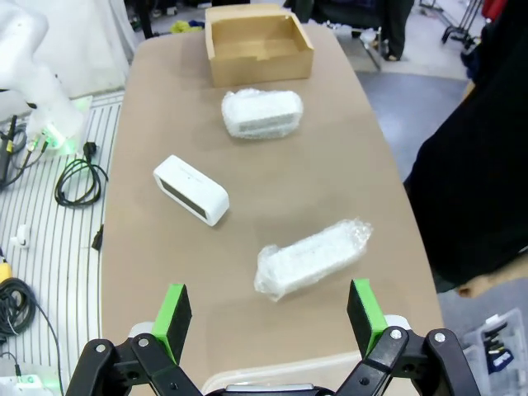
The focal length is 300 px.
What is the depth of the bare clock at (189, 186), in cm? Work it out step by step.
Real span ≈ 14.1 cm
Edges: (160, 164), (224, 213)
Span in pixels = √((224 − 160)² + (213 − 164)²) = 81 px
Depth = focal length × real span ÷ span in pixels = 300 × 14.1 ÷ 81 = 52.2 cm
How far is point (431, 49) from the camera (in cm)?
240.3
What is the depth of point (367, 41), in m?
2.285
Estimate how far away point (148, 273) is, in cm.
48.4
